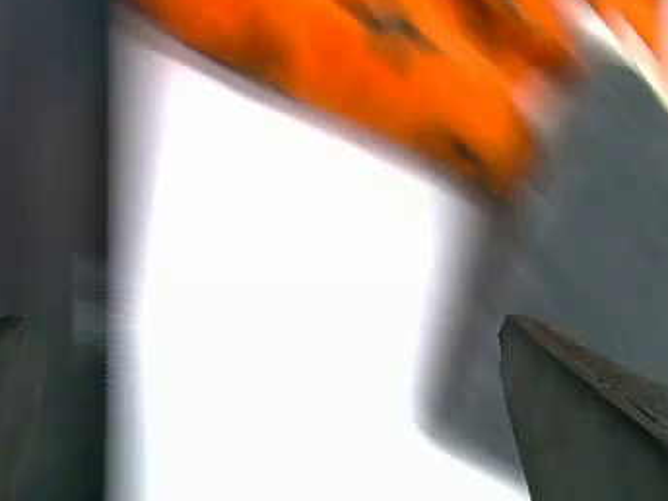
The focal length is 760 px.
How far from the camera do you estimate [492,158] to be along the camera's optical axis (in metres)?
0.437

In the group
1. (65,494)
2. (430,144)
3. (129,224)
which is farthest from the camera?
(430,144)

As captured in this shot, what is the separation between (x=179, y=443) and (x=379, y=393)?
106mm

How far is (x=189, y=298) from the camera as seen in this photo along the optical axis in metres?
0.353

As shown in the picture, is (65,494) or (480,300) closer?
(65,494)

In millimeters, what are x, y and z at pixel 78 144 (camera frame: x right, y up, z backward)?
(-82, 34, -240)

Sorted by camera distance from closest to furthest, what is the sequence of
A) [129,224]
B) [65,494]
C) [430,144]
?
[65,494] → [129,224] → [430,144]

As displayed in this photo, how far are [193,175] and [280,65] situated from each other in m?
0.075

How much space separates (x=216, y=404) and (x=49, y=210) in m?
0.139

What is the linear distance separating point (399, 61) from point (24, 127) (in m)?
0.218

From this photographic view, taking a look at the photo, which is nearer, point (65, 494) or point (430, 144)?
point (65, 494)

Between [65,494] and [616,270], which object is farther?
[616,270]

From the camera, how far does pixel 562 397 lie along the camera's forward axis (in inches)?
4.66

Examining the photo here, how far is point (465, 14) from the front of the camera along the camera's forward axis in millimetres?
459

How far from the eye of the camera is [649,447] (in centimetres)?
8.9

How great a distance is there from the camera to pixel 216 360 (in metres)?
0.350

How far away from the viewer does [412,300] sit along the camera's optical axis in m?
0.413

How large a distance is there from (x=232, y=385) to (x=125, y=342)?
5.3 cm

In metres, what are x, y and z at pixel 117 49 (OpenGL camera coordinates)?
(-0.073, 0.068, -0.252)

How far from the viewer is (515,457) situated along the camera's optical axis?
0.402m

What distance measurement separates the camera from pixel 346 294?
0.395 metres

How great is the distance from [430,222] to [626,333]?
124mm

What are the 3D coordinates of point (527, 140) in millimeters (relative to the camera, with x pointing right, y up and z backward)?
(108, 62, -432)
